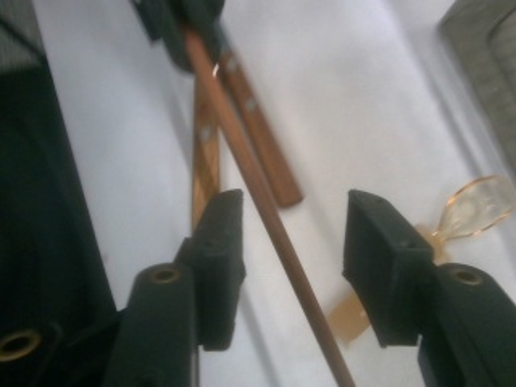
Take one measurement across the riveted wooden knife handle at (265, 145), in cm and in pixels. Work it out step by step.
Actual size: about 9.6 cm
Edges: (224, 54), (292, 204)
Size in pixels = sqrt((292 - 224)^2 + (204 - 54)^2) = 165 px
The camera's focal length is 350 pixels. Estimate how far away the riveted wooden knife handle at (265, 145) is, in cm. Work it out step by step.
Distance from the camera = focal length * actual size / size in pixels = 350 * 9.6 / 165 = 20.4 cm
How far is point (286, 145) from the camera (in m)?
0.21
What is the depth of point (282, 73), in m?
0.22
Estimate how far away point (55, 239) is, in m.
0.23
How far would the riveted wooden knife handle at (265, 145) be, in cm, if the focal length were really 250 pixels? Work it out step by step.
Distance from the camera = focal length * actual size / size in pixels = 250 * 9.6 / 165 = 14.5 cm
